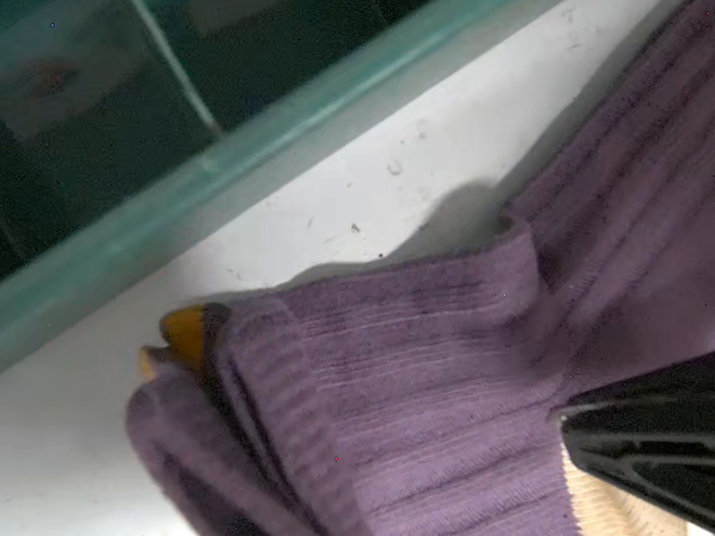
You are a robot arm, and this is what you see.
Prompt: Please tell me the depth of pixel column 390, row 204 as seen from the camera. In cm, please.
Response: 15.8 cm.

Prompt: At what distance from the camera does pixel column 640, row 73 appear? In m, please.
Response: 0.163 m.

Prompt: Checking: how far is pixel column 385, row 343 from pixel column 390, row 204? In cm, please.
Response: 3.8 cm.

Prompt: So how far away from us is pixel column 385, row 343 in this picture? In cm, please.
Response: 14.5 cm.

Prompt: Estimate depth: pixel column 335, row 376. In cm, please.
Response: 14.4 cm.

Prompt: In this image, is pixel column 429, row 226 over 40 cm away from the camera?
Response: No.

